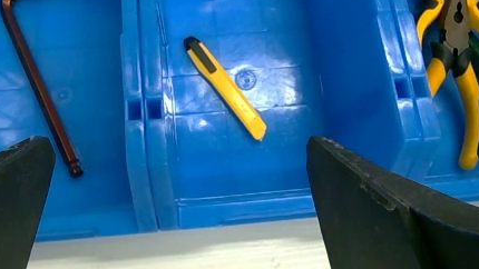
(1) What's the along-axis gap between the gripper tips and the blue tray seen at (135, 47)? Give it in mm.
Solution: About 99 mm.
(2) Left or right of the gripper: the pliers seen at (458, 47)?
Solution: Right.
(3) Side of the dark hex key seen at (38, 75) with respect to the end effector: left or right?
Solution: Left.
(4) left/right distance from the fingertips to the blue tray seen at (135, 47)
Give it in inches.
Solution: Left: 1.1 in.
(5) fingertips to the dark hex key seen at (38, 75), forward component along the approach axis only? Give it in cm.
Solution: About 15.5 cm.
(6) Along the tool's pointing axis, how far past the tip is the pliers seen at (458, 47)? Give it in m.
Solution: About 0.158 m.
